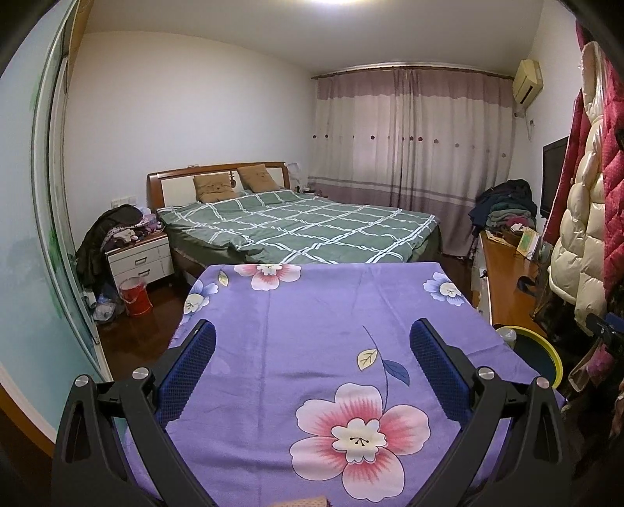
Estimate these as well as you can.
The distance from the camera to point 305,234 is 153 cm.
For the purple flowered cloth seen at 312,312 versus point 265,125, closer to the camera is the purple flowered cloth seen at 312,312.
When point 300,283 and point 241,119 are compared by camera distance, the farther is point 241,119.
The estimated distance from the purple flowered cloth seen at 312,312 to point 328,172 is 334 cm.
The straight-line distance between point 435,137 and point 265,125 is 220 cm.
